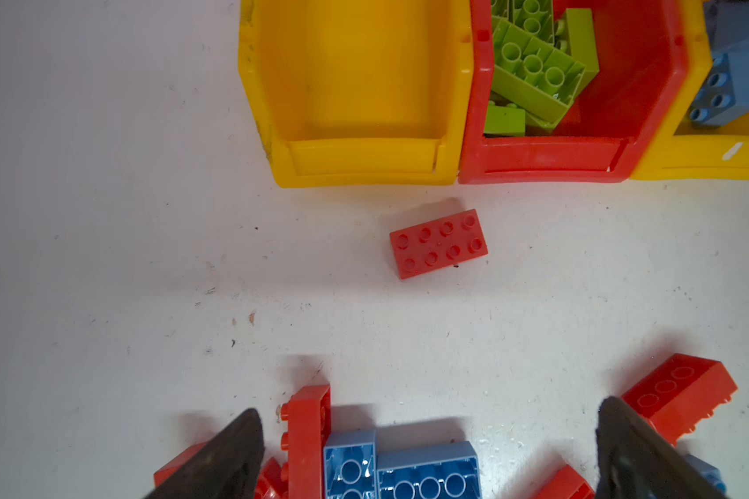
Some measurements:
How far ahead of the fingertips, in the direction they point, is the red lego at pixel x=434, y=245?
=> Depth-wise, along the approach, the red lego at pixel x=434, y=245 lies in front of the fingers by 5.0 inches.
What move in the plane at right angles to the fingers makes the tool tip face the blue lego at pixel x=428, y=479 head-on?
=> The planar move that aligns the end effector with the blue lego at pixel x=428, y=479 is 0.6 inches right and 4.7 inches down.
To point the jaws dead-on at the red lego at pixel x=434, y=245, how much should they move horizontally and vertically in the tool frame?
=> Getting the TCP in line with the red lego at pixel x=434, y=245 takes 0.9 inches right and 0.1 inches up.
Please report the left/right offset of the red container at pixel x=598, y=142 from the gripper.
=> Seen from the wrist camera, the red container at pixel x=598, y=142 is offset from the fingertips by 5.0 inches right.
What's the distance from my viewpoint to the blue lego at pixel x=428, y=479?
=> The blue lego at pixel x=428, y=479 is at a depth of 7.7 inches.
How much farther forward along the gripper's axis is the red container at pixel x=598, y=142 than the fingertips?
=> The fingertips would come level with the red container at pixel x=598, y=142 after a forward move of 5.5 inches.
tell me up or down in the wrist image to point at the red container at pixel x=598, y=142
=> Per the wrist feed, pointing the jaws at the red container at pixel x=598, y=142 needs a move up.
